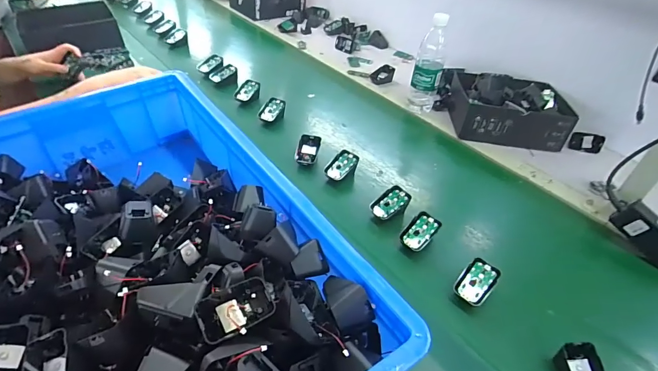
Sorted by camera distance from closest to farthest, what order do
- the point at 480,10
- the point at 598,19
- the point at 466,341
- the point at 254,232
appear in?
the point at 254,232
the point at 466,341
the point at 598,19
the point at 480,10

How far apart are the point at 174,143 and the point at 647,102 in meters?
0.89

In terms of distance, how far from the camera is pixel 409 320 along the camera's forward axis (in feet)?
1.15

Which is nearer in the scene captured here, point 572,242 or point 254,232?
point 254,232

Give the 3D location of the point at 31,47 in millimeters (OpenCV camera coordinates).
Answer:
(-838, -389, 1048)

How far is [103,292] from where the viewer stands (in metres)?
0.42

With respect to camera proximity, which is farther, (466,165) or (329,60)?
(329,60)

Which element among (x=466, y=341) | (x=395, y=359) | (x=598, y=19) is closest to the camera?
(x=395, y=359)

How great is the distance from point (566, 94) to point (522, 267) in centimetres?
43.9

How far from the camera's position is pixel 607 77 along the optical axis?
2.507 feet

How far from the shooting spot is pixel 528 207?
759 mm

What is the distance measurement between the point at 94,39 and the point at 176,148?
0.59m

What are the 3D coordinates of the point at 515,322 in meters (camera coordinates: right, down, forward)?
(0.427, 0.312, 0.841)

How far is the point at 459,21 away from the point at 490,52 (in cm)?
14.2

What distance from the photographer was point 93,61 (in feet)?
3.32

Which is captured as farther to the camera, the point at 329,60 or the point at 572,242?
the point at 329,60

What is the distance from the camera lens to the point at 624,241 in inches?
24.91

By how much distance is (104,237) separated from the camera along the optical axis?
50.1 cm

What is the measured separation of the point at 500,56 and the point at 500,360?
89.2cm

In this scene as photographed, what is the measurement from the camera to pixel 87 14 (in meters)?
1.08

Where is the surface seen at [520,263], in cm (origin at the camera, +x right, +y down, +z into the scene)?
(41.9, 17.0, 80.7)

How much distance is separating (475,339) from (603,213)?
0.38 metres

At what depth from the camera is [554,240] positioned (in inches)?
28.26
